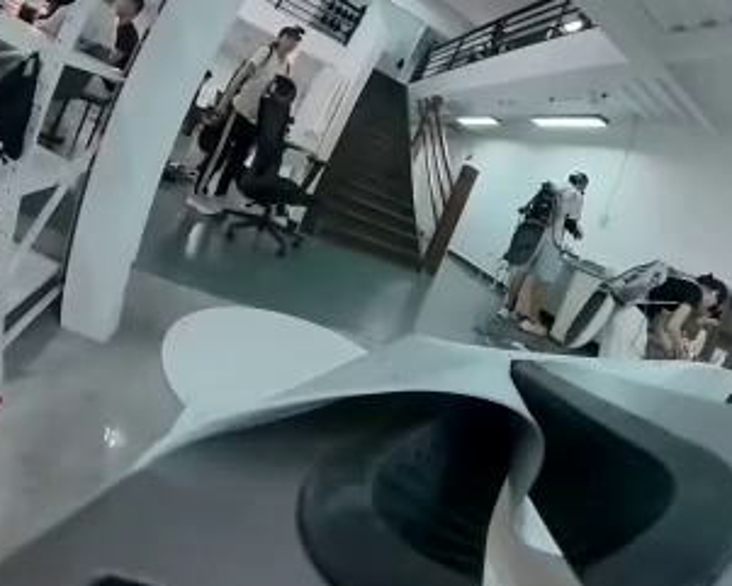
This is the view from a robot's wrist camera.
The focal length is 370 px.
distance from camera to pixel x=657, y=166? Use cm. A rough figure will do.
269 cm

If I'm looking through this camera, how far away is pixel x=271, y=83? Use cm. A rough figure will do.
238 cm

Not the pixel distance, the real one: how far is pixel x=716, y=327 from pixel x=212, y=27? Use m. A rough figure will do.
3.65 m

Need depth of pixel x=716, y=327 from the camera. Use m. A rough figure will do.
2.03 m

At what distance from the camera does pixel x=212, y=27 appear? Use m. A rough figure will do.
1.30 m

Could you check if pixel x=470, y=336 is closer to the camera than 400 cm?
yes

